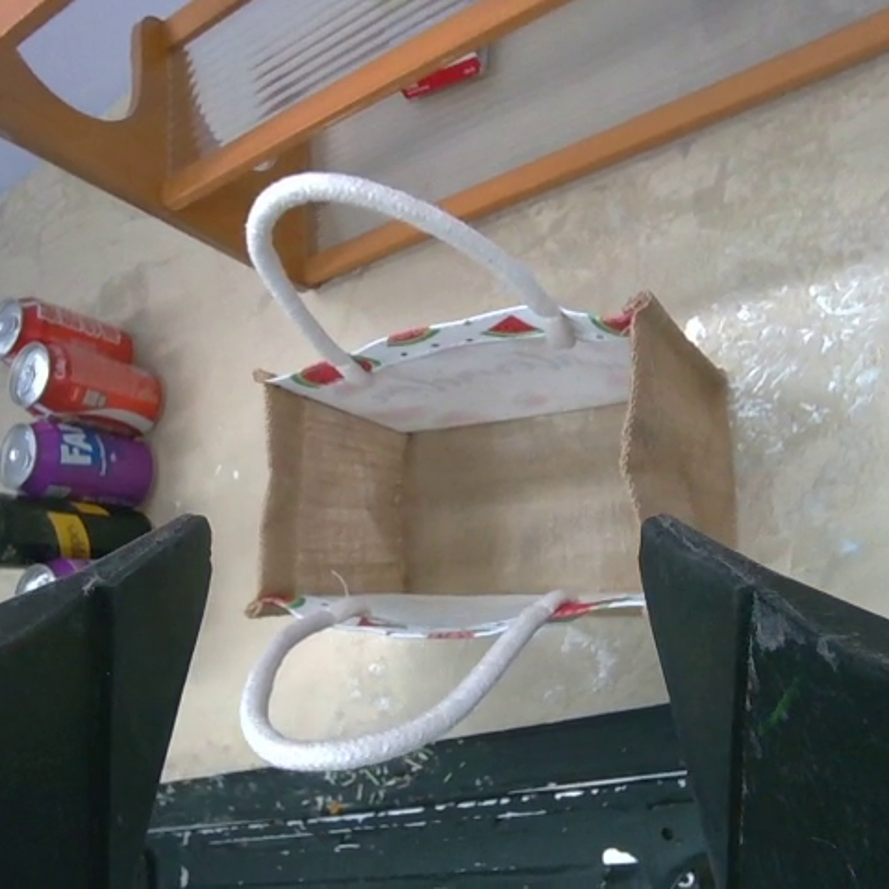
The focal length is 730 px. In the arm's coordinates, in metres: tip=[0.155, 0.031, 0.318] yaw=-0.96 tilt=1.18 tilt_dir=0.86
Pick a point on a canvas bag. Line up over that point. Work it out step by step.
Canvas bag: pixel (469, 467)
Where the gripper would land: (712, 582)
Gap right in the image ≈ -0.150 m
Gap up in the image ≈ 0.081 m
Image right, in the arm's axes = (cos(yaw), sin(yaw)) = (cos(-0.96), sin(-0.96)) = (0.574, -0.819)
Image up, in the arm's axes = (-sin(yaw), cos(yaw)) = (0.819, 0.574)
Move = gap right * image right + gap up * image up = -0.150 * (0.574, -0.819) + 0.081 * (0.819, 0.574) = (-0.020, 0.169) m
Goal = tip + move = (0.155, 0.031) + (-0.020, 0.169) = (0.135, 0.200) m
Length of the move = sqrt((-0.020)^2 + 0.169^2) = 0.170 m
Lined up before moving (within 0.02 m)? 0.170 >= 0.02, so no
